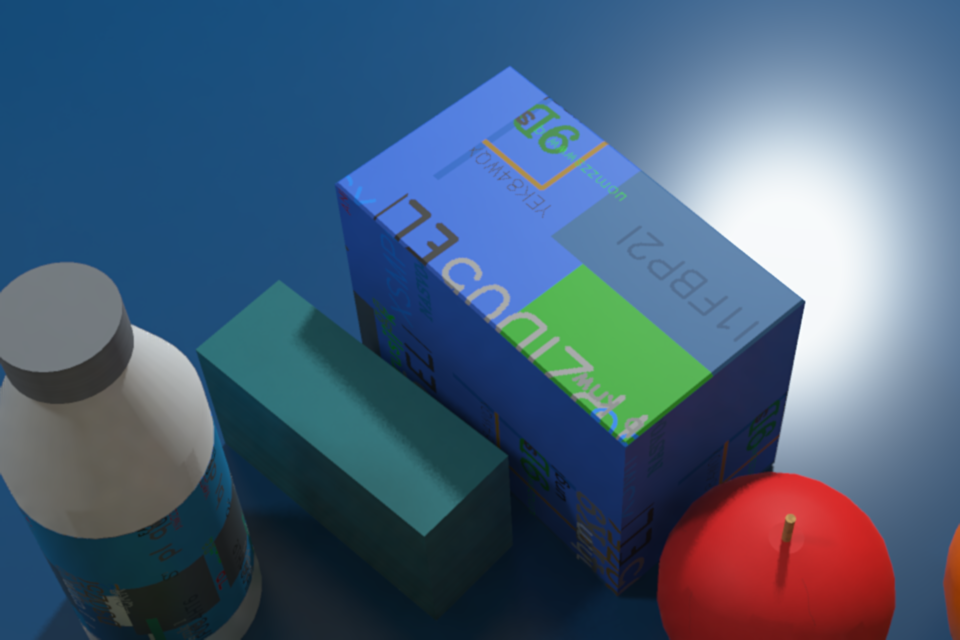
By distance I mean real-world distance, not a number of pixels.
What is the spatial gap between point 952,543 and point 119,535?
214 mm

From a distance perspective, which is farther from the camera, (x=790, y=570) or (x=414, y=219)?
(x=414, y=219)

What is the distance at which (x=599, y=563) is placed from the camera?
479 mm

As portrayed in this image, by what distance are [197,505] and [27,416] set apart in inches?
2.05

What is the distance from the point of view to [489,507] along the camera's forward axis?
465 millimetres

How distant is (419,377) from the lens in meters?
0.508

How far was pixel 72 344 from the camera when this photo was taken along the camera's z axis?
375 mm

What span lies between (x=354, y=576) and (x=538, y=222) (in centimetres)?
11.8

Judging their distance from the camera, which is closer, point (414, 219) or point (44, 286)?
point (44, 286)

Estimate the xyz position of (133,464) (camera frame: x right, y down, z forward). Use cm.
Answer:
(-8.1, 3.4, 39.6)

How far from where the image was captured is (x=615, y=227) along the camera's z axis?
0.455m

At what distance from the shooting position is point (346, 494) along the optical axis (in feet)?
1.528

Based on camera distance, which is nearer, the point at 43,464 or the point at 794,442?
the point at 43,464

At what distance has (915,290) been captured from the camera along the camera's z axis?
1.778ft

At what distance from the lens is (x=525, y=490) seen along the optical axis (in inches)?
19.38

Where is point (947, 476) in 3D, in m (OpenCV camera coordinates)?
(0.138, 0.046, 0.503)

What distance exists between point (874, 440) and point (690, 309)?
104 millimetres
